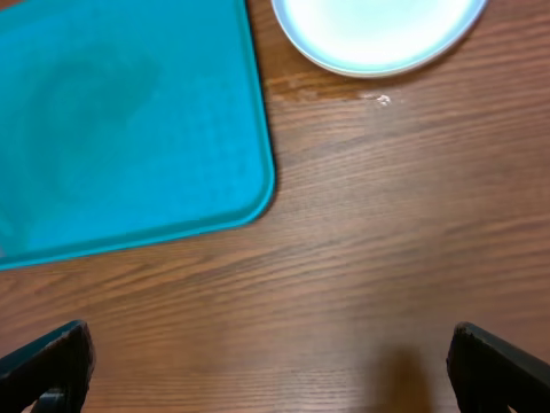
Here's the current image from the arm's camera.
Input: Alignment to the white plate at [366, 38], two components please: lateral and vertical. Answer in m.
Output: 0.085 m right and 0.069 m up.
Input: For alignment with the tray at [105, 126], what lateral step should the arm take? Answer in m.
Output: 0.183 m left.
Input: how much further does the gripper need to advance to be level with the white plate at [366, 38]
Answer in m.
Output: 0.293 m.
